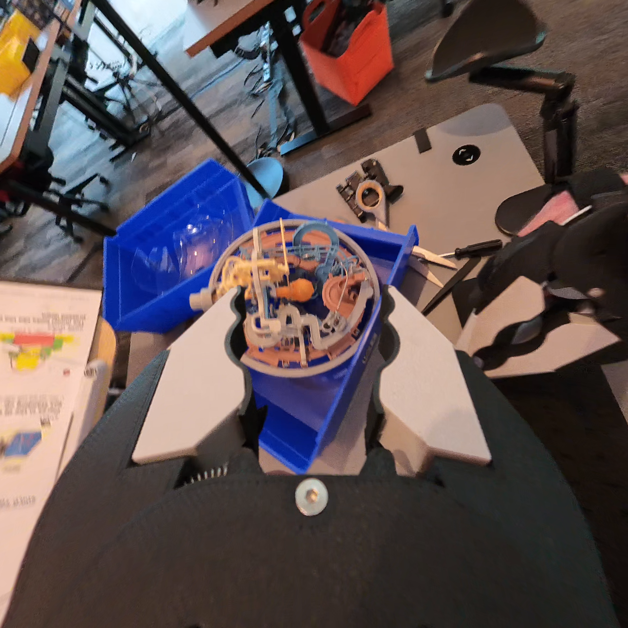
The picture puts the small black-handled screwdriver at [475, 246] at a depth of 33.0 cm.
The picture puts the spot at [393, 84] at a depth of 144.5 cm.
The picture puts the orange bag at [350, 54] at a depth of 127.6 cm.
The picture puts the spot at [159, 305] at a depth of 42.5 cm.
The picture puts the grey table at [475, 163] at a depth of 37.1 cm.
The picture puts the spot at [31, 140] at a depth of 148.2 cm.
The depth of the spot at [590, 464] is 23.4 cm.
